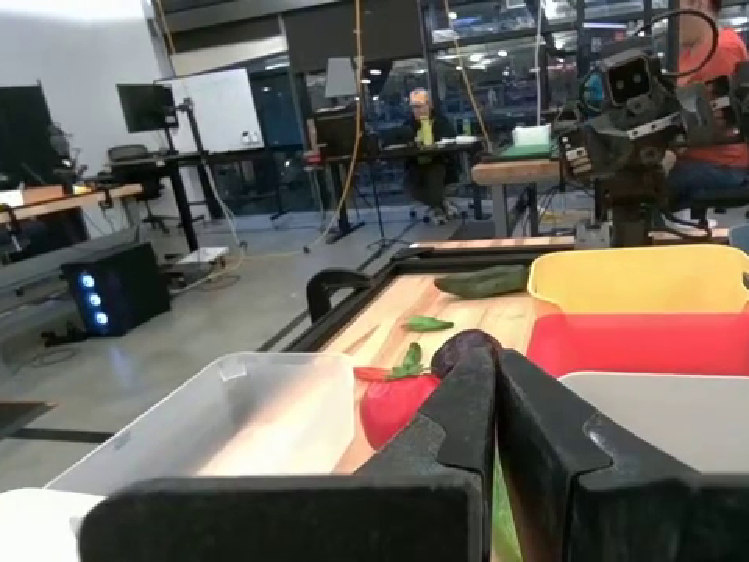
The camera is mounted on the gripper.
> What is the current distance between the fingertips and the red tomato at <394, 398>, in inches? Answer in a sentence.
From the end effector fingertips to the red tomato at <394, 398> it is 10.1 in.
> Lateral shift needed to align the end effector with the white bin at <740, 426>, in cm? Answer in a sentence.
The arm's lateral step to align the jaws with the white bin at <740, 426> is 16.1 cm right.
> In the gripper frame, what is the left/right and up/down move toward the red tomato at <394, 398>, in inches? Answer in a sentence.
To line the gripper up with the red tomato at <394, 398> in its own frame, it should move 1.8 in left and 5.5 in down.
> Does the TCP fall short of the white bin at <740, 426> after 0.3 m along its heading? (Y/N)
N
